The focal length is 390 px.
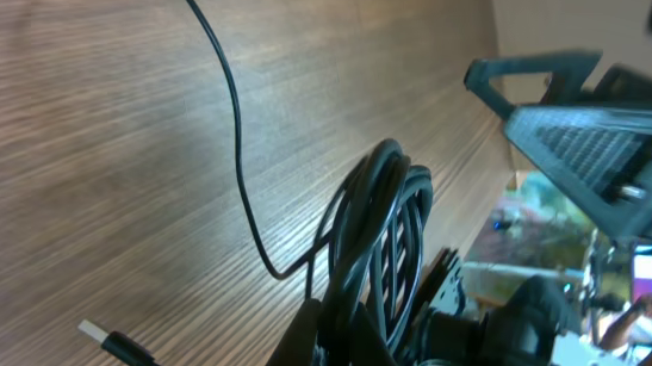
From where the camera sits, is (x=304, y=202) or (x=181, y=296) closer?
(x=181, y=296)

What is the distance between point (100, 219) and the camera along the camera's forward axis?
0.748 feet

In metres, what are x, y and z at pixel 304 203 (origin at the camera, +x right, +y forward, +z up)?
(-0.020, 0.356, -0.019)

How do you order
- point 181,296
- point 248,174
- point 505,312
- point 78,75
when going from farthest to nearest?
point 505,312 > point 248,174 > point 181,296 > point 78,75

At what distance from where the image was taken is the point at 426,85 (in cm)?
53.5

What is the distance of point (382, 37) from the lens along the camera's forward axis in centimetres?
44.9

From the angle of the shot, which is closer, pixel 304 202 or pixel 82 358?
pixel 82 358

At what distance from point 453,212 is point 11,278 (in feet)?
1.816

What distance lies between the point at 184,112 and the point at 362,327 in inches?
9.05

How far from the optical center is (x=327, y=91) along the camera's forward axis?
37.7cm

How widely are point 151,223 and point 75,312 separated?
0.209 ft

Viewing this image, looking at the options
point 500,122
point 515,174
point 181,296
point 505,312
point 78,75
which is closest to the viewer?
point 78,75

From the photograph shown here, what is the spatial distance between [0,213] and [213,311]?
14.5 cm

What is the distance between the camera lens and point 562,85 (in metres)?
0.231

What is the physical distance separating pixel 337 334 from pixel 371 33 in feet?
1.348

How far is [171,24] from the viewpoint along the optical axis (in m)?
0.258

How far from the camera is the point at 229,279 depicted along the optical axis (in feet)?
0.973

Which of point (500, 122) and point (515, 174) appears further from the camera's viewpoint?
point (515, 174)

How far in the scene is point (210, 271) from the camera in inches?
11.18

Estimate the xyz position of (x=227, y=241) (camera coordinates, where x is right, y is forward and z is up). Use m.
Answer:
(-0.075, 0.294, -0.044)

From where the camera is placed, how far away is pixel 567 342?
1.249ft

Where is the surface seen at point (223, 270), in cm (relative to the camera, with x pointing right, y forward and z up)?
(-7.7, 29.2, -6.5)
